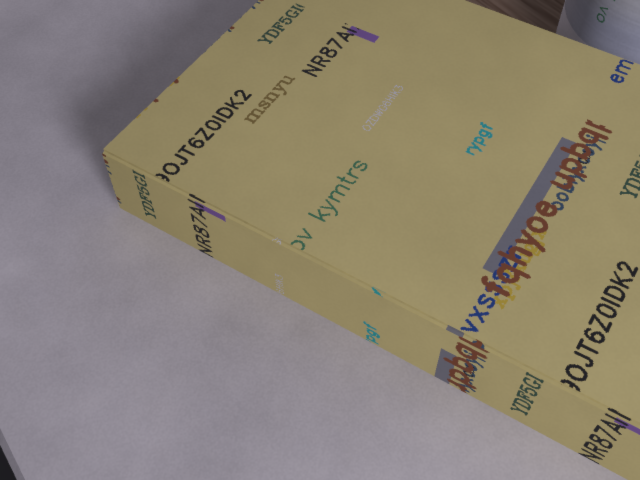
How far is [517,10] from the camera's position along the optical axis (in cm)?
32.0

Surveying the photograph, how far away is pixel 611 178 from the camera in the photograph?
0.233 meters

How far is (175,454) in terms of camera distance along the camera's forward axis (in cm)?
21.4

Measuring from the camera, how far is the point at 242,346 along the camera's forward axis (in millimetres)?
233

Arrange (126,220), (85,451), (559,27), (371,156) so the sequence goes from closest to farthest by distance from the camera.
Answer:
(85,451) → (371,156) → (126,220) → (559,27)

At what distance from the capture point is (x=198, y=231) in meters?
0.243

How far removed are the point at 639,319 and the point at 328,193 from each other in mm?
89

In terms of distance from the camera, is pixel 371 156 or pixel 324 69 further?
pixel 324 69

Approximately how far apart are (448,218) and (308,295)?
0.046 metres

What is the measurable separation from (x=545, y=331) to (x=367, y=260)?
0.049 meters

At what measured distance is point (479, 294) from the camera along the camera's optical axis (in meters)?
0.210

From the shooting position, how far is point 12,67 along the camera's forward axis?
0.302 m

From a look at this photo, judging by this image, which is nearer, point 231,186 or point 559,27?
point 231,186

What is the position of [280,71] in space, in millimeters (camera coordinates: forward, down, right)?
(260, -54, -13)

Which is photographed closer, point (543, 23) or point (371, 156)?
point (371, 156)

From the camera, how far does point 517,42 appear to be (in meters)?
0.268

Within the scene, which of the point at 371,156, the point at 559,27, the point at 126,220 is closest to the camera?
the point at 371,156

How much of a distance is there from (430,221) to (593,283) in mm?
46

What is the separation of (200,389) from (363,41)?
125mm

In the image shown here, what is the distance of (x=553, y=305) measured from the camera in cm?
20.8

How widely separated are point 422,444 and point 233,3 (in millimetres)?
194

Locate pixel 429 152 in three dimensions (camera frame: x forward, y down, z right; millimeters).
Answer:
(239, -26, 32)

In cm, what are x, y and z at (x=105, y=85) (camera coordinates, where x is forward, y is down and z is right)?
(29.6, -5.7, -7.8)
